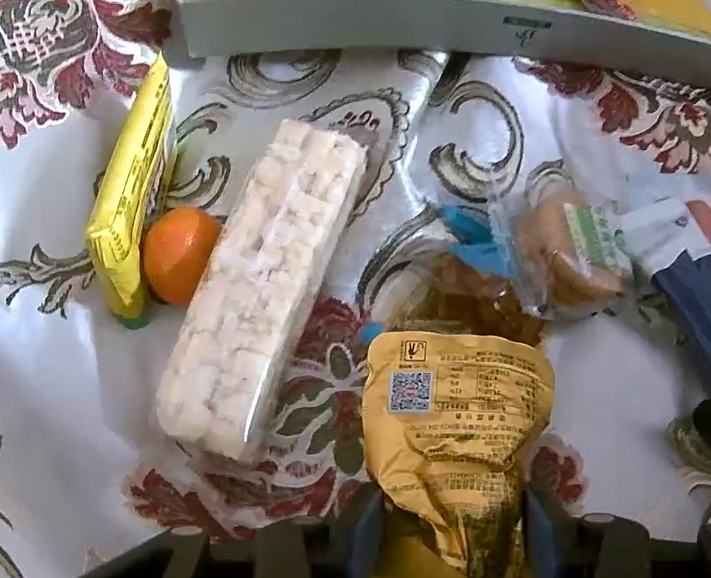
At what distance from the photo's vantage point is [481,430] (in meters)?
0.145

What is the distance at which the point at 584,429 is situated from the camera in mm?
182

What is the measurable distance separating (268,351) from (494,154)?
0.131 m

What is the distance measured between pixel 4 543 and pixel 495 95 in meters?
0.262

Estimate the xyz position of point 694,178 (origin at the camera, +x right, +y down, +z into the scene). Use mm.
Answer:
(168, -62, 238)

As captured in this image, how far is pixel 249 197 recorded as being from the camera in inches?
7.75

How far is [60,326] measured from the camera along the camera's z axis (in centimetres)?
19.3

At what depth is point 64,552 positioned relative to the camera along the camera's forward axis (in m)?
0.125

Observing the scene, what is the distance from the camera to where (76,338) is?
0.633 feet

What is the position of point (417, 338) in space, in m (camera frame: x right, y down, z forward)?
(0.019, 0.015, 0.167)

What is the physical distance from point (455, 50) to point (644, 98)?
0.101 metres

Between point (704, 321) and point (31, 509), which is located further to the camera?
point (704, 321)

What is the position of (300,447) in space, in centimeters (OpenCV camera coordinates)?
(-2.0, 5.4, 18.4)

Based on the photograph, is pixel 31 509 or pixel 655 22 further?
pixel 655 22

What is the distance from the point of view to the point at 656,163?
0.244 metres

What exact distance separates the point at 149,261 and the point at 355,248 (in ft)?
0.259

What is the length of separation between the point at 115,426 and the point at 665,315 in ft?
0.740

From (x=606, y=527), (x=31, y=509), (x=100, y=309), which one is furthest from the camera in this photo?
(x=100, y=309)

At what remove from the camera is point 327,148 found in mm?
206

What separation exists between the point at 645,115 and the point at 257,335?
21.8 cm

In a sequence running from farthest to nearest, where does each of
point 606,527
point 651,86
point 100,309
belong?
point 651,86 > point 100,309 > point 606,527

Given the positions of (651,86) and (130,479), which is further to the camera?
(651,86)

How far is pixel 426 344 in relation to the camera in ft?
0.540
